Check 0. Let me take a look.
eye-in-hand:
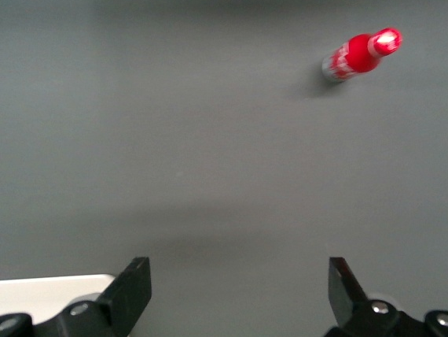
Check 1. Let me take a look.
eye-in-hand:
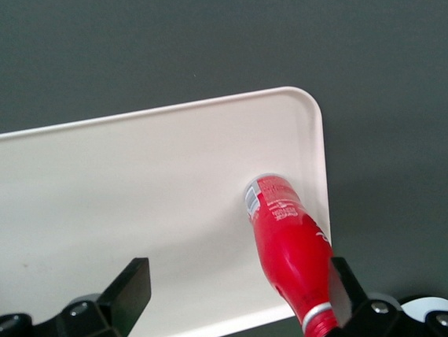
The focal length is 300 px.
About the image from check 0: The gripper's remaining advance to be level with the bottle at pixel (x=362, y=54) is 26.0 cm.
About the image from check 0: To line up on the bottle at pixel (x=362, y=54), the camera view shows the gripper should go up.
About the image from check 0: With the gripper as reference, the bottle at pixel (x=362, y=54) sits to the right.
